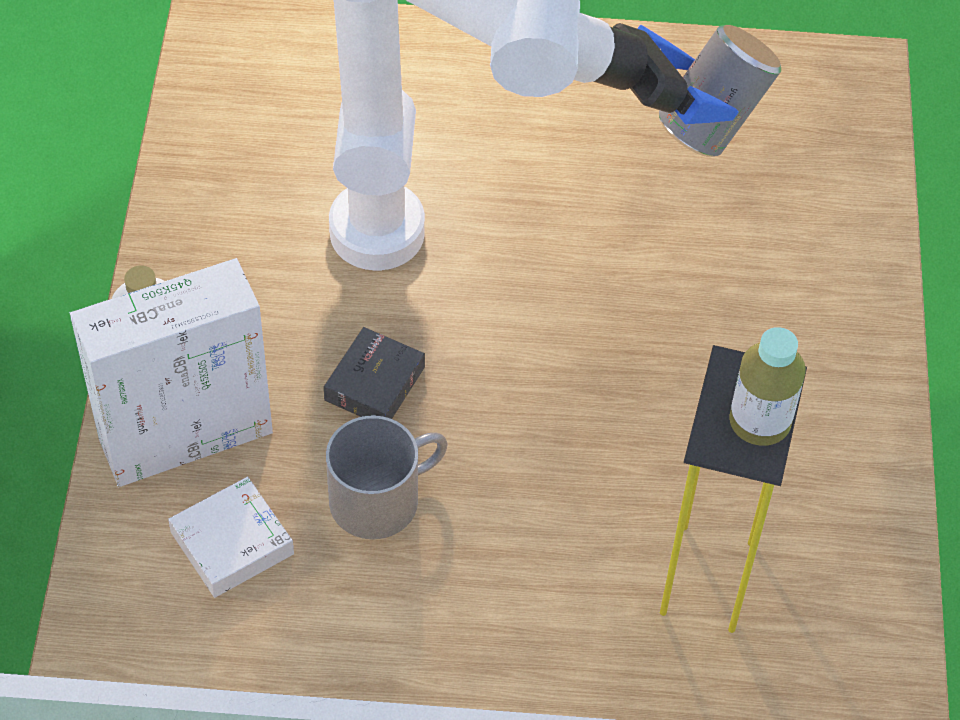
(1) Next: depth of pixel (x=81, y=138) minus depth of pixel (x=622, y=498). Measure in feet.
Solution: 3.5
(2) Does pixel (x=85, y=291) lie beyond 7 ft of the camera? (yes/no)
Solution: Yes
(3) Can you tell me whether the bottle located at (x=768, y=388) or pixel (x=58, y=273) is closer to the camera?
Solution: bottle located at (x=768, y=388)
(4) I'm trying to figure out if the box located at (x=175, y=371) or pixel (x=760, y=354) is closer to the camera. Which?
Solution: pixel (x=760, y=354)
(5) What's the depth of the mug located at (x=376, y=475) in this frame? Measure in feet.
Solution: 6.8
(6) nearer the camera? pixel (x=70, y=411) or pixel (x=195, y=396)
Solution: pixel (x=195, y=396)
